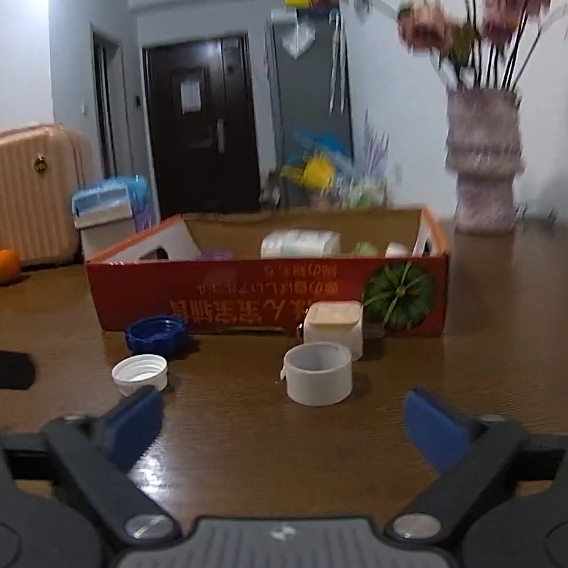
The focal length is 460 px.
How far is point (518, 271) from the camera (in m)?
0.493
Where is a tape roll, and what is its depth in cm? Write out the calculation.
Position in the image: (315, 372)
Edge pixels: (280, 374), (351, 374)
Size in pixels = 351 − 280 = 71 px
Real size ≈ 4.5 cm
Distance from the camera = focal length × real size / size in pixels = 460 × 4.5 / 71 = 29.2 cm
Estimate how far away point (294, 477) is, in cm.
22.1
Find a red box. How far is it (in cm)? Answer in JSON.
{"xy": [247, 292], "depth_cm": 37.5}
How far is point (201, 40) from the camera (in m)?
4.417
